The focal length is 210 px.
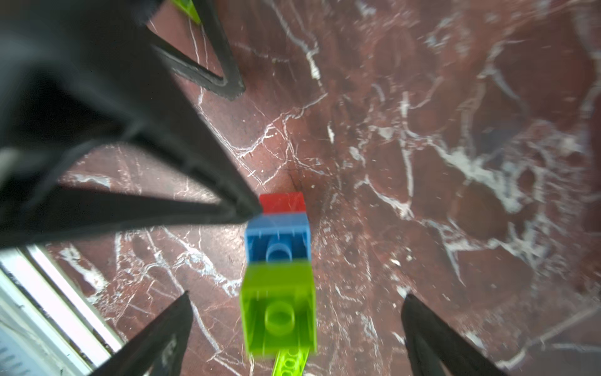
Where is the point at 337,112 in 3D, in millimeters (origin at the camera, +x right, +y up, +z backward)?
(37, 60, -186)

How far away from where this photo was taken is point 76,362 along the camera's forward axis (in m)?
0.238

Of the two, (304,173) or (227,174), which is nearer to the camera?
(227,174)

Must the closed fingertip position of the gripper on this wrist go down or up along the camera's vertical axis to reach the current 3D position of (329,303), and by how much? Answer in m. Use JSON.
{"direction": "down", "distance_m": 0.072}

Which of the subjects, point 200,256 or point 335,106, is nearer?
point 335,106

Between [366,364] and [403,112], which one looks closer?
[403,112]

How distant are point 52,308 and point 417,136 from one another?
1.323ft

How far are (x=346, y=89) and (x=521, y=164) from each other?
0.184 m

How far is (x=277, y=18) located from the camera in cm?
16.8

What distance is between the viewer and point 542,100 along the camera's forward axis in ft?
0.619

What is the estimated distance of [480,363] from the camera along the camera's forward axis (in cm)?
6.0

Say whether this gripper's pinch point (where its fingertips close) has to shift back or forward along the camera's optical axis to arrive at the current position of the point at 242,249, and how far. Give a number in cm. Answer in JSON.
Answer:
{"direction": "forward", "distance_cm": 11.9}

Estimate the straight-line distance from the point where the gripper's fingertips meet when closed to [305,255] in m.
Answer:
0.022

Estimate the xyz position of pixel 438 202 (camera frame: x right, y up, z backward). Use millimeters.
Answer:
(142, -17, -209)

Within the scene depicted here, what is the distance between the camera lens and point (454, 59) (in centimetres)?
17.9

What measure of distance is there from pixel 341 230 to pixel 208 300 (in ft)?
0.521

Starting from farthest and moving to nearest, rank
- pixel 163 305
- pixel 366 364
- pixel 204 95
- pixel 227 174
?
pixel 366 364 > pixel 163 305 > pixel 204 95 > pixel 227 174

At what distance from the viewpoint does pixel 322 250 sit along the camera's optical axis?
0.217 m

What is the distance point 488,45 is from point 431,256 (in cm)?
18.6

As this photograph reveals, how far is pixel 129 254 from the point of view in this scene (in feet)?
0.694

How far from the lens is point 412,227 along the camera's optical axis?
0.703ft

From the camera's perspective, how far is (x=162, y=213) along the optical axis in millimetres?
72

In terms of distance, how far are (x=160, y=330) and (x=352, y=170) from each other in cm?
17.1

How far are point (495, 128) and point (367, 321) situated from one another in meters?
0.223

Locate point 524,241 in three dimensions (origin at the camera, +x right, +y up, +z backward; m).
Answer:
(0.241, -0.055, -0.222)

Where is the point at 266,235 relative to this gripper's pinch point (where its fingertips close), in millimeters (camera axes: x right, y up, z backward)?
(-15, 27, -12)

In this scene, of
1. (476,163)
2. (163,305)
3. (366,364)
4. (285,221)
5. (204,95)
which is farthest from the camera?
(366,364)
